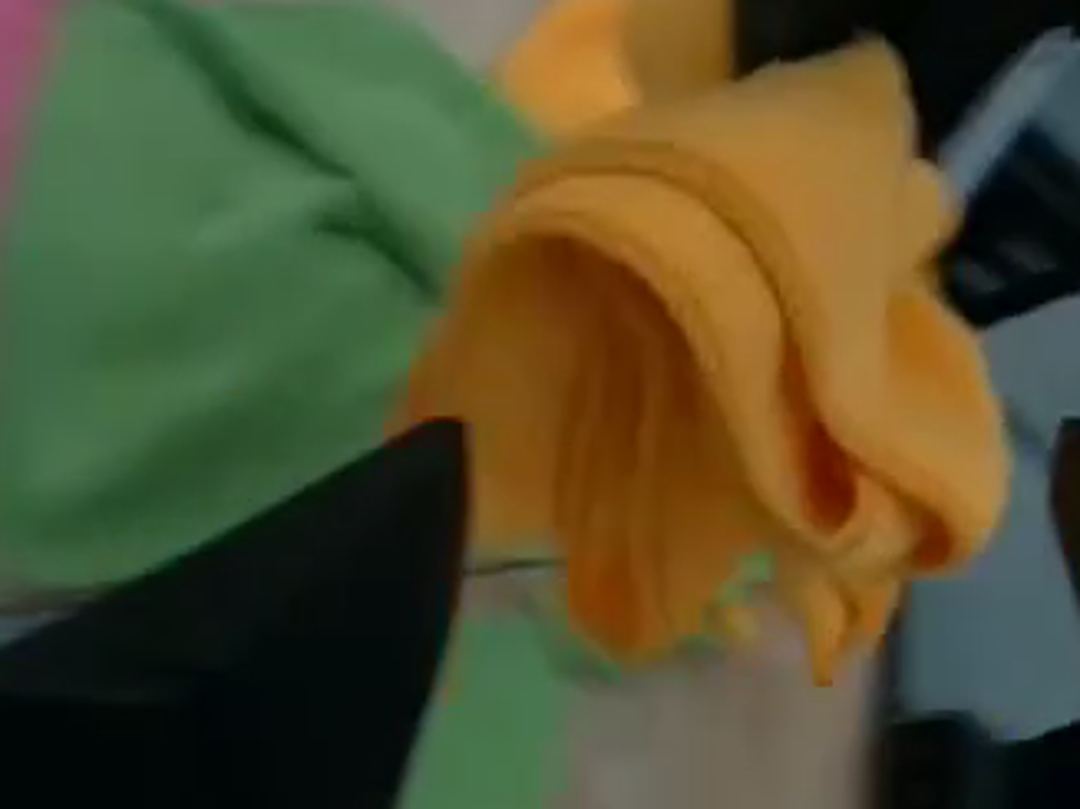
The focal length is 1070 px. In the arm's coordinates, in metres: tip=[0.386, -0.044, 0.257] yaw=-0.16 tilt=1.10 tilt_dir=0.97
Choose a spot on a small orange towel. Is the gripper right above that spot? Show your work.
Small orange towel: pixel (715, 364)
Going straight down, the gripper lands at: (92, 789)
Gap right in the picture ≈ 0.003 m
Gap up in the picture ≈ 0.020 m
Picture right, in the arm's axes = (cos(yaw), sin(yaw)) = (cos(-0.16), sin(-0.16)) = (0.987, -0.159)
Picture up, in the arm's axes = (-sin(yaw), cos(yaw)) = (0.159, 0.987)
Move = gap right × picture right + gap up × picture up = 0.003 × (0.987, -0.159) + 0.020 × (0.159, 0.987) = (0.006, 0.019) m
Goal = tip + move = (0.386, -0.044) + (0.006, 0.019) = (0.392, -0.025) m
Length of the move = √(0.006² + 0.019²) = 0.01992 m
Lined up (within 0.02 m)? 0.01992 < 0.02, so yes
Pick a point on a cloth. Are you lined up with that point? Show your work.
Cloth: pixel (272, 156)
Going straight down, the gripper lands at: (92, 789)
Gap right in the picture ≈ -0.009 m (measured parallel to the ground, though from here the point appears right of the landing spot)
Gap up in the picture ≈ 0.179 m
Picture right, in the arm's axes = (cos(yaw), sin(yaw)) = (cos(-0.16), sin(-0.16)) = (0.987, -0.159)
Picture up, in the arm's axes = (-sin(yaw), cos(yaw)) = (0.159, 0.987)
Move = gap right × picture right + gap up × picture up = -0.009 × (0.987, -0.159) + 0.179 × (0.159, 0.987) = (0.020, 0.178) m
Goal = tip + move = (0.386, -0.044) + (0.020, 0.178) = (0.406, 0.134) m
Length of the move = √(0.020² + 0.178²) = 0.179 m
Lined up (within 0.02 m)? 0.179 ≥ 0.02, so no
